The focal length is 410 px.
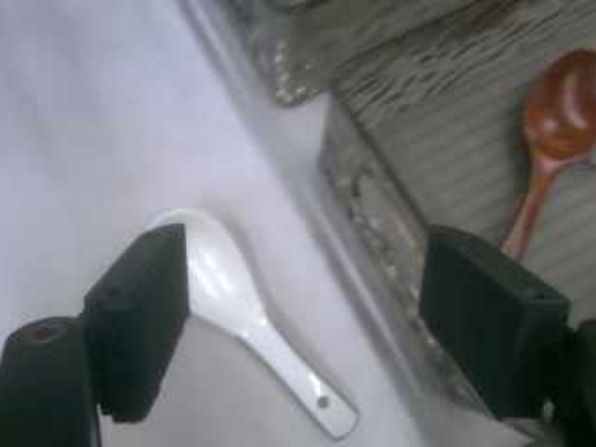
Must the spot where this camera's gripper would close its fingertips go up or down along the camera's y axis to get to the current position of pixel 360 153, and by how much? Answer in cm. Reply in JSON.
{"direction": "up", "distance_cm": 3.3}

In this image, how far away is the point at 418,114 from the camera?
0.768 ft

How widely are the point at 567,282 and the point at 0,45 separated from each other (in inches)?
13.78

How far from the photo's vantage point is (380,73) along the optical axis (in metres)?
0.178

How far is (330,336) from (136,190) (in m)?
0.130

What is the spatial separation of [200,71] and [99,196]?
0.094 metres

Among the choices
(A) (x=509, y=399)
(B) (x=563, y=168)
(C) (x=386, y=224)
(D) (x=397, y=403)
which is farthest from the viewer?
(B) (x=563, y=168)

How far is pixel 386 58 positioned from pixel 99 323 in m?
0.152

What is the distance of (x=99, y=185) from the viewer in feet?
0.717

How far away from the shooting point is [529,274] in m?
0.078

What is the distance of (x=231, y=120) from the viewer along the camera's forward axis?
0.231 metres

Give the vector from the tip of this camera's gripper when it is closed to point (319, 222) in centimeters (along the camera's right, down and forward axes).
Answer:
(1.1, -0.7, 10.6)

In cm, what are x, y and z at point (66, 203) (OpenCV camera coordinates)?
(-12.9, -1.1, 21.5)

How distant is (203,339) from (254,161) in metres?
0.100

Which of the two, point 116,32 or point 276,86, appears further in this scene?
point 116,32

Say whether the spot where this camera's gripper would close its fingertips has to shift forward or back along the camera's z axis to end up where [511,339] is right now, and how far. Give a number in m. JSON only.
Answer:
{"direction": "back", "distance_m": 0.040}

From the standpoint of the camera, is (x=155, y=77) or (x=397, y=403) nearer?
(x=397, y=403)

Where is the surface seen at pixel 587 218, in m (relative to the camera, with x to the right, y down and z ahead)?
(0.152, -0.002, 0.224)

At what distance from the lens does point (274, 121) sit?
0.232 metres

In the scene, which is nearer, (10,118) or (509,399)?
(509,399)

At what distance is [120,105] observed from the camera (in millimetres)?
230

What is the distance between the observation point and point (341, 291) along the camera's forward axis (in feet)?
0.692

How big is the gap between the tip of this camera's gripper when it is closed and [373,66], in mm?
95

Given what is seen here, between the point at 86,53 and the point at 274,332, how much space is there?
0.201 metres

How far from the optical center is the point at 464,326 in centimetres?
8.6

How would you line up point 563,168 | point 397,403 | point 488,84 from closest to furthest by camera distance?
point 397,403 → point 563,168 → point 488,84

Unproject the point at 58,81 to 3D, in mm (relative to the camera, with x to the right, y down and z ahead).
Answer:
(-144, -86, 232)
